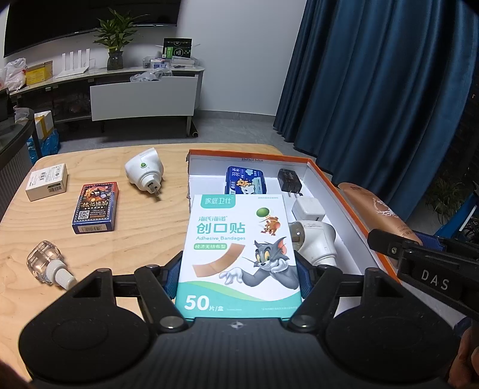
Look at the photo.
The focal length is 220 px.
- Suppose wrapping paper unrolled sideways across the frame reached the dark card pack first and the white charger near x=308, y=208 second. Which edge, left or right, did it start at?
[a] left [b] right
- a
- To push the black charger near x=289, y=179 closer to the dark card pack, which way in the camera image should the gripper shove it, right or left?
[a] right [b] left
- b
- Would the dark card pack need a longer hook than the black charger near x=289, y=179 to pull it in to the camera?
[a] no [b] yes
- a
